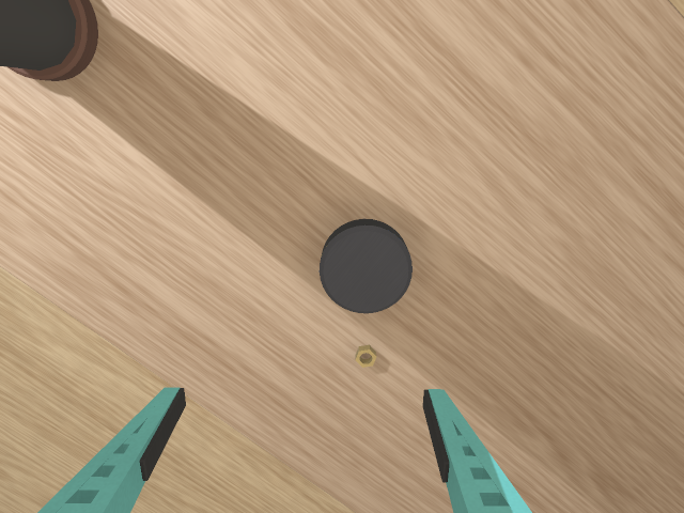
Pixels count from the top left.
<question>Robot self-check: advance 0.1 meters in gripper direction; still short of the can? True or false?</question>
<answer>True</answer>
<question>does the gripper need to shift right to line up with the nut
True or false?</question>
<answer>True</answer>
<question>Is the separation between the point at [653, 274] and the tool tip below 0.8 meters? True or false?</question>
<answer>True</answer>
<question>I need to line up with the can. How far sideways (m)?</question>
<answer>right by 0.032</answer>
